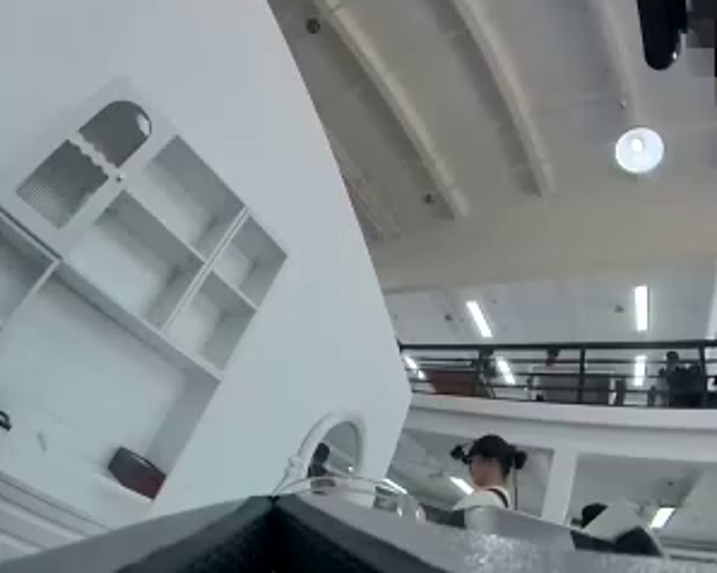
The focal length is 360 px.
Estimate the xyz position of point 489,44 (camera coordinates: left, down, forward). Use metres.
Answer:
(-1.668, -2.865, 4.034)

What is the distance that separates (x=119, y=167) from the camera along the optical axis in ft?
3.316

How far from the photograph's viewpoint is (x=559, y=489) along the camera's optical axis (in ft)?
11.166

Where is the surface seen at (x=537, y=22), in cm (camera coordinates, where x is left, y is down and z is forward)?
(-218.6, -300.5, 372.6)

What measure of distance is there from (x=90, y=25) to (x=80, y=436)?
1753mm

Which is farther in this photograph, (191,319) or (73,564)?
(191,319)

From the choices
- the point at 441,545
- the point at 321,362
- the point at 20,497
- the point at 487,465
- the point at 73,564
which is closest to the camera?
the point at 73,564

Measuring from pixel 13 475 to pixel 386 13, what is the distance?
518.2cm

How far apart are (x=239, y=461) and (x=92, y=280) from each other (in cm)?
108.7

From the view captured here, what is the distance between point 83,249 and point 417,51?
180.93 inches

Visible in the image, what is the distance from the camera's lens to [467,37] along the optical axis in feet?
13.279

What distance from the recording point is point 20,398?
33.16 inches

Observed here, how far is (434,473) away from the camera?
5.306 m

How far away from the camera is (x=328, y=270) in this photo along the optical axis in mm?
2149

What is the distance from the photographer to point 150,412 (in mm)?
1232

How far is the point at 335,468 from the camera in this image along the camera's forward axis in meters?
2.105

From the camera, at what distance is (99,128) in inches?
37.94

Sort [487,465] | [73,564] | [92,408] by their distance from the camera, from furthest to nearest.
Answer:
1. [487,465]
2. [92,408]
3. [73,564]

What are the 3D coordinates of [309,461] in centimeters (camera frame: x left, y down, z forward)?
(24.2, 96.1, 185.6)

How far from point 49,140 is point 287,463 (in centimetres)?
179.3

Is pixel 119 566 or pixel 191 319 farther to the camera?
pixel 191 319

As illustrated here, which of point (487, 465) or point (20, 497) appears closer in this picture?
point (20, 497)

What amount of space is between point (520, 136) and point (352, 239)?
3.765m
